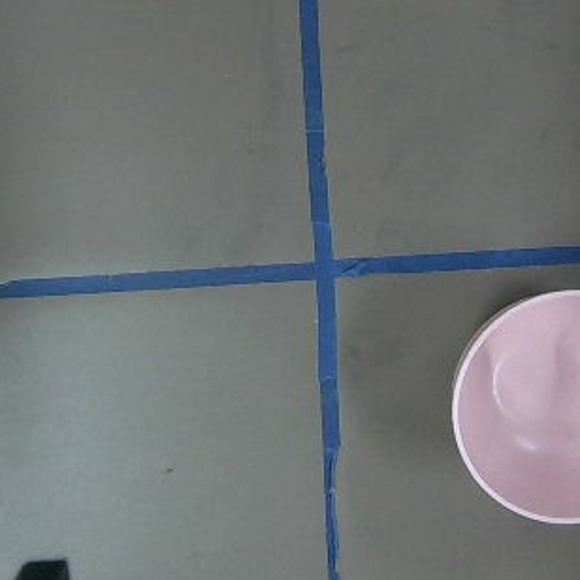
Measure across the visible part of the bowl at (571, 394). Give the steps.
Actual span ≈ 11.9 cm
Opposite edges: (570, 290), (570, 522)
Span in the image = 522 − 290 = 232 px
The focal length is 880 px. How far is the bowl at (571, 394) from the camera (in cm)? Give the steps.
Distance from the camera = focal length × actual span / span in the image = 880 × 11.9 / 232 = 45.1 cm
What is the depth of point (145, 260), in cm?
47.8
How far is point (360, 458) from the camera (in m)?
0.491
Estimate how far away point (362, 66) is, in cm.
46.7
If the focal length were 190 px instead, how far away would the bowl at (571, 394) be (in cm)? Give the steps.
Distance from the camera = focal length × actual span / span in the image = 190 × 11.9 / 232 = 9.7 cm
